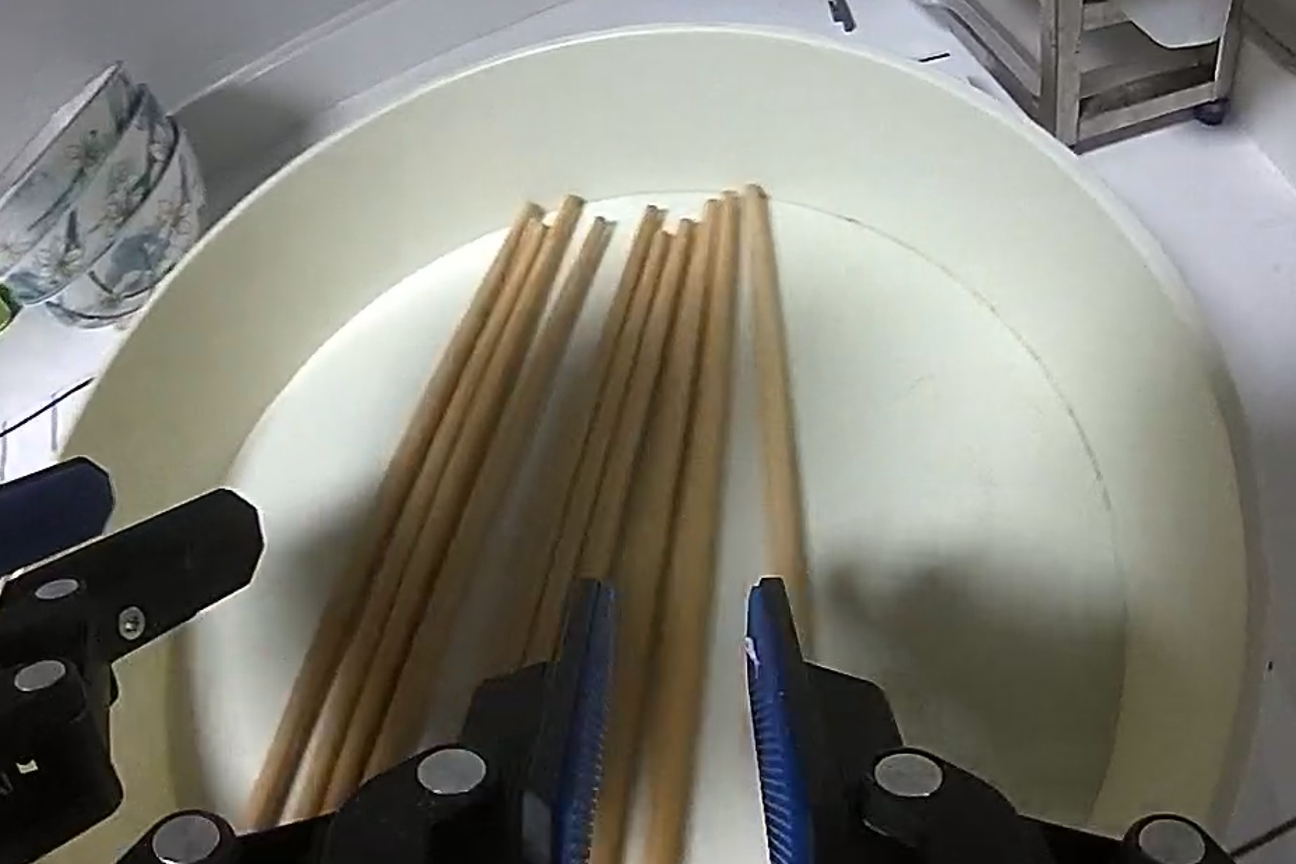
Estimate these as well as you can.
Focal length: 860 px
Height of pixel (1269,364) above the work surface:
0.0 cm
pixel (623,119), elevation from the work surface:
5.5 cm
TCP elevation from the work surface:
8.1 cm
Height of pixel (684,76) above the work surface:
6.8 cm
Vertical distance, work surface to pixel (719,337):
2.7 cm
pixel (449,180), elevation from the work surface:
5.1 cm
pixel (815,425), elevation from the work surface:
2.5 cm
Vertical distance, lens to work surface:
20.5 cm
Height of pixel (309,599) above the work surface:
2.3 cm
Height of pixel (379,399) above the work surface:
2.5 cm
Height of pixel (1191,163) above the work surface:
0.0 cm
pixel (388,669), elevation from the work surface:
2.6 cm
